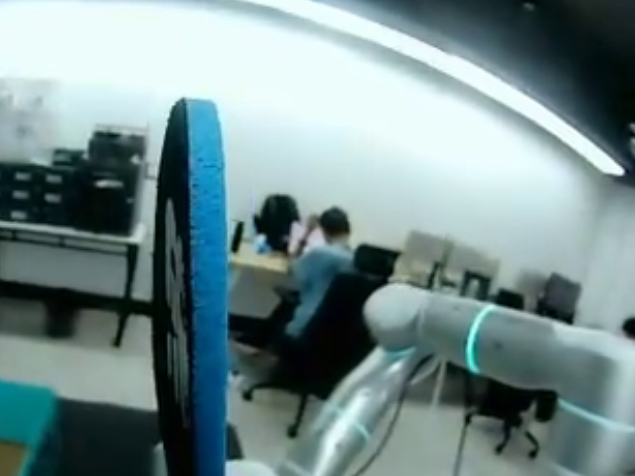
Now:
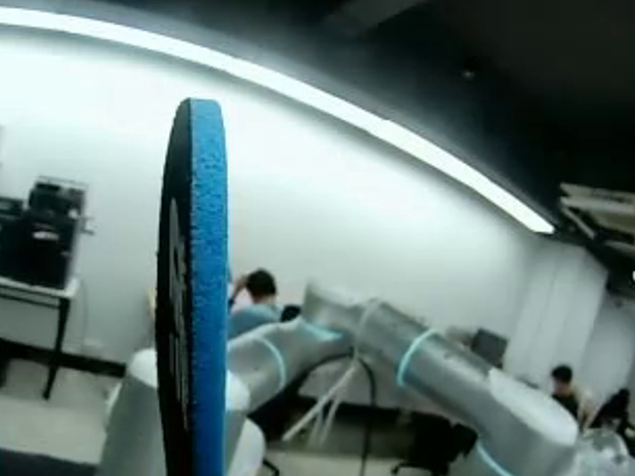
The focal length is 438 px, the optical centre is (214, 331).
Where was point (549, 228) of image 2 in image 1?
[619, 170]
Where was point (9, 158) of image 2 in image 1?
[65, 109]
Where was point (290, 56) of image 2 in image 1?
out of view
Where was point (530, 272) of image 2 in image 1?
[601, 216]
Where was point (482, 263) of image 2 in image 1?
[554, 205]
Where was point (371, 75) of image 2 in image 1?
[429, 8]
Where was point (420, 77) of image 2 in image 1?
[480, 10]
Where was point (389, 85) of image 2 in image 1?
[449, 18]
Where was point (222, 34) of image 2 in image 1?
out of view
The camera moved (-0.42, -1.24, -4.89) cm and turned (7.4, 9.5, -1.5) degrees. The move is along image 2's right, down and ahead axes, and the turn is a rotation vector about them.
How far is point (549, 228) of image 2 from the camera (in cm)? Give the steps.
Same point in image 1: (619, 170)
Lens distortion: too large to triangulate
Depth by eye ~ 339.6 cm
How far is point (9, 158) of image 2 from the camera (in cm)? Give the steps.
Same point in image 1: (65, 109)
Lens distortion: too large to triangulate
Depth by eye ~ 270.2 cm
